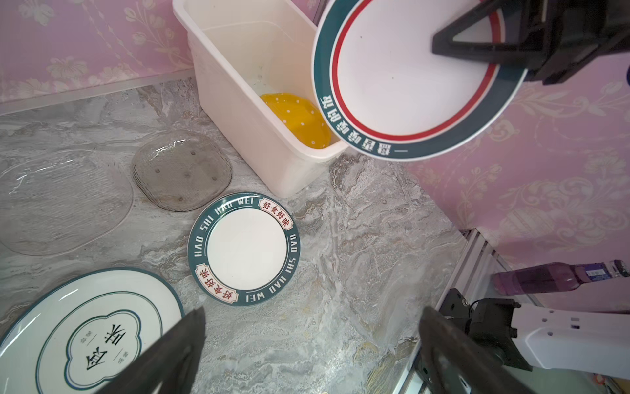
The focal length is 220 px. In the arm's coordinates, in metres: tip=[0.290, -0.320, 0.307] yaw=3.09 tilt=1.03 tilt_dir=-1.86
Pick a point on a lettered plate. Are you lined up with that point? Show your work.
Lettered plate: pixel (243, 249)
Going straight down, the gripper lands at: (240, 325)
Gap right in the picture ≈ -0.011 m
Gap up in the picture ≈ 0.108 m
Picture right, in the arm's axes = (cos(yaw), sin(yaw)) = (cos(3.09), sin(3.09)) = (-0.999, 0.052)
Picture up, in the arm's axes = (-sin(yaw), cos(yaw)) = (-0.052, -0.999)
Move = gap right · picture right + gap up · picture up = -0.011 · (-0.999, 0.052) + 0.108 · (-0.052, -0.999) = (0.005, -0.108) m
New position = tip + move = (0.290, -0.320) + (0.005, -0.108) = (0.295, -0.428) m
Distance to move = √(0.005² + (-0.108)²) = 0.108 m
Lined up (within 0.02 m)? 0.108 ≥ 0.02, so no
